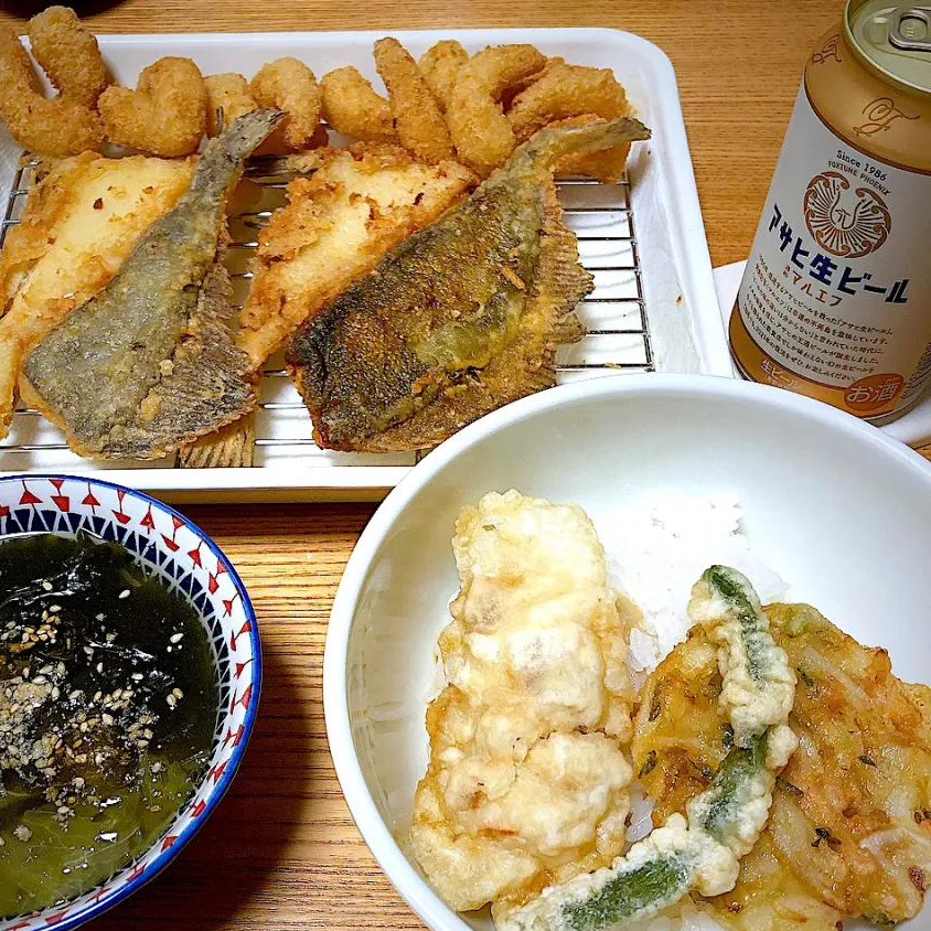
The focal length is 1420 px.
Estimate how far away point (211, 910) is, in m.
0.447
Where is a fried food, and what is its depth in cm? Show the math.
Position in the image: (525, 708)
Edges: (509, 894), (542, 500)
Span in the image = √((542 - 509)² + (894 - 500)²) = 395 px
Physical span ≈ 11.6 cm
Depth = focal length · physical span / span in the image = 1420 · 11.6 / 395 = 41.7 cm
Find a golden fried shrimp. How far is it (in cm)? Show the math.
Position in the image: (485, 106)
Edges: (468, 164), (507, 44)
Span in the image = √((507 - 468)² + (164 - 44)²) = 126 px
Physical span ≈ 5.1 cm
Depth = focal length · physical span / span in the image = 1420 · 5.1 / 126 = 57.5 cm
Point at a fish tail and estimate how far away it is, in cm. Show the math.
Position in the image: (574, 141)
Edges: (499, 171), (644, 125)
Span in the image = √((644 - 499)² + (171 - 125)²) = 152 px
Physical span ≈ 6.0 cm
Depth = focal length · physical span / span in the image = 1420 · 6.0 / 152 = 56.1 cm
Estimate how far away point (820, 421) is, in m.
0.453
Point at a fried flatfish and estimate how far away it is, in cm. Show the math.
Position in the image: (453, 309)
Edges: (321, 445), (639, 124)
Span in the image = √((639 - 321)² + (445 - 124)²) = 452 px
Physical span ≈ 16.6 cm
Depth = focal length · physical span / span in the image = 1420 · 16.6 / 452 = 52.2 cm
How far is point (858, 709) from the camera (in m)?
0.420
